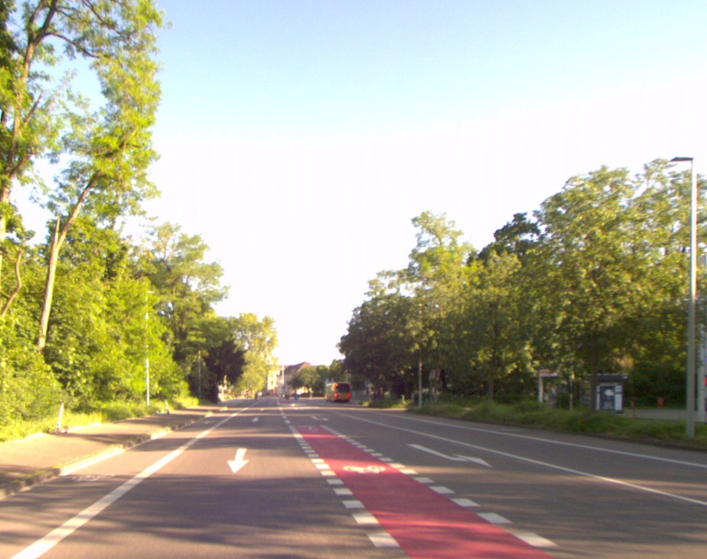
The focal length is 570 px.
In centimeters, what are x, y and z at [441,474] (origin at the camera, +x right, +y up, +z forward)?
(169, -385, 1113)

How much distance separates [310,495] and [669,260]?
19106 mm

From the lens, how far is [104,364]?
93.5 feet

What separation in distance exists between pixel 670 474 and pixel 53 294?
25669 millimetres

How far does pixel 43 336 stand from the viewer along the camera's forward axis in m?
25.8

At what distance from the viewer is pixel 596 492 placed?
9.33 m

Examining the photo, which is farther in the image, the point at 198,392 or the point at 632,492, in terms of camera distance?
the point at 198,392

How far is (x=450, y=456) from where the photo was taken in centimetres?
1386

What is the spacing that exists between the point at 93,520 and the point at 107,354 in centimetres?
2354

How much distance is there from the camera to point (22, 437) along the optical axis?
51.8ft

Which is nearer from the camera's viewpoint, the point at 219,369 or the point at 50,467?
the point at 50,467

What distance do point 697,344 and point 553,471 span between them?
12.5 meters

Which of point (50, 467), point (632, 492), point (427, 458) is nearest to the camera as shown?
point (632, 492)

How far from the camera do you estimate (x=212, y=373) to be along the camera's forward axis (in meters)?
69.7

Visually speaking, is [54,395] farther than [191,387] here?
No

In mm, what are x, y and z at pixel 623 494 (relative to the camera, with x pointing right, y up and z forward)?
(4155, -3389, 9200)

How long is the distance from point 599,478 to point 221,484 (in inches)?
278

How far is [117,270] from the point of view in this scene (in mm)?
41745

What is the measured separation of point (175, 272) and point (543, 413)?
1719 inches

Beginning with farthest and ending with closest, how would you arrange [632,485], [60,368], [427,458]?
[60,368] > [427,458] > [632,485]

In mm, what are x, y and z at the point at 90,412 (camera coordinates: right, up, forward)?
(-13249, -6426, 26002)

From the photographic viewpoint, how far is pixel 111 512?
7240mm

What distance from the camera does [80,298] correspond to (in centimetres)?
2704
